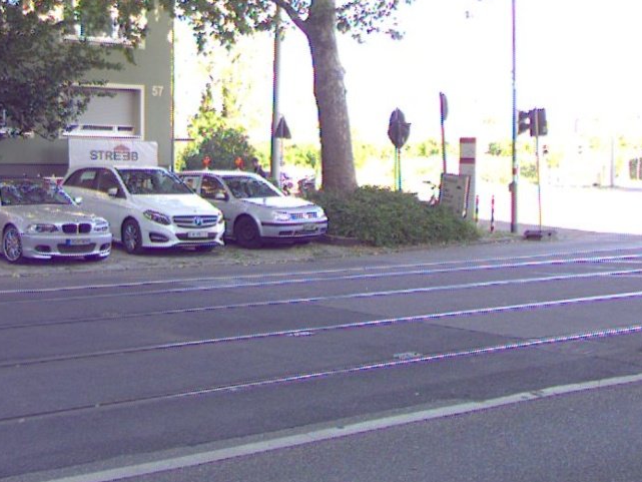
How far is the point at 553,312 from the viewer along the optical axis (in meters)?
10.1

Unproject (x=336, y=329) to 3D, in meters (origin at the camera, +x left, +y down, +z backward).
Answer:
(-0.09, 0.71, -8.65)

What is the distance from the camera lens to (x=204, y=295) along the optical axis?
10681 mm

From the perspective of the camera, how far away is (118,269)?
13.6 meters

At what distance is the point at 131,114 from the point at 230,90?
36877mm

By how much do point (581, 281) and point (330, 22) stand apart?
1183 centimetres

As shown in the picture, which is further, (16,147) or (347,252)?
(16,147)

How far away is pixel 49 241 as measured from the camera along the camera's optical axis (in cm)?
1522

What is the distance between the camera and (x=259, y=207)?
1906 cm

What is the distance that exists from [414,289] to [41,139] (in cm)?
2022

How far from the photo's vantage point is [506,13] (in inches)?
995

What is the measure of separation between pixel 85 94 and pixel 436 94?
12667mm

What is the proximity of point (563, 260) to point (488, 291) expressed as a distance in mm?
4494

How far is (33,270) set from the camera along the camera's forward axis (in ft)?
44.2

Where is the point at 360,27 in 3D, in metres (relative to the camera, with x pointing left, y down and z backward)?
(-0.98, -5.48, -26.76)

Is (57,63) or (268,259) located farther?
(57,63)

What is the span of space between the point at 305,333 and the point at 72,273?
211 inches

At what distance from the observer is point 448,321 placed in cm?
947

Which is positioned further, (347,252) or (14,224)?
(347,252)

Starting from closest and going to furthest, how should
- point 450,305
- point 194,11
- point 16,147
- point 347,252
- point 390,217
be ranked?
point 450,305 < point 347,252 < point 390,217 < point 194,11 < point 16,147

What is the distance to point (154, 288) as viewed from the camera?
36.4 ft

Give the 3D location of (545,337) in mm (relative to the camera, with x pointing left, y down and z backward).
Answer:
(-1794, 742, -8762)

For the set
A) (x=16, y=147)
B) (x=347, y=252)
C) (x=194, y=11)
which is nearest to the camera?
(x=347, y=252)
